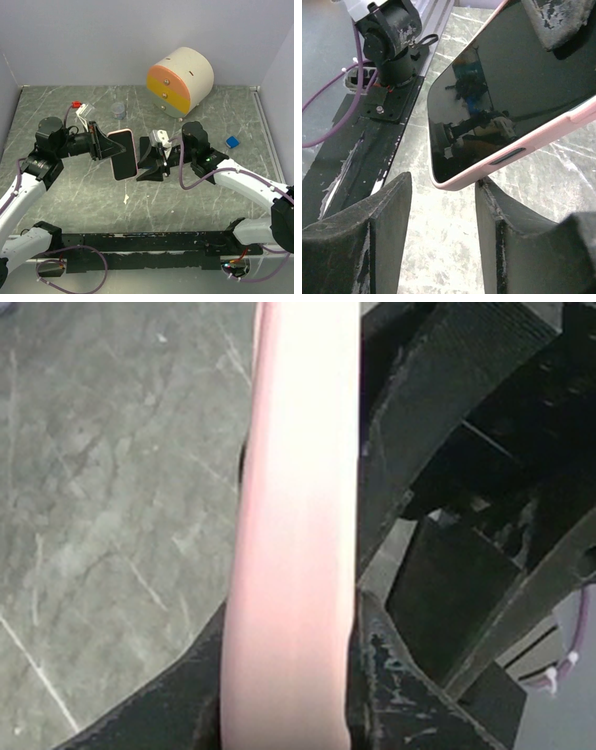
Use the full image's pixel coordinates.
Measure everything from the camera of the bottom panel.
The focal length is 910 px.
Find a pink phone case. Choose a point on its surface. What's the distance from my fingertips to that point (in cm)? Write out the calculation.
Where the fingertips would meet: at (313, 604), depth ≈ 14.9 cm
Pink phone case: at (290, 469), depth ≈ 9.9 cm
Forward = object depth - fingertip depth = 9.9 - 14.9 = -5.0 cm
Right of the fingertips ≈ 0.0 cm
Down from the fingertips ≈ -2.0 cm
Distance = √(forward² + right² + down²) = √((-5.0)² + 0.0² + (-2.0)²) = 5.4 cm
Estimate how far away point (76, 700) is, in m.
0.42
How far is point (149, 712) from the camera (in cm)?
9.2
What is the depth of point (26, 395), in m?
0.47
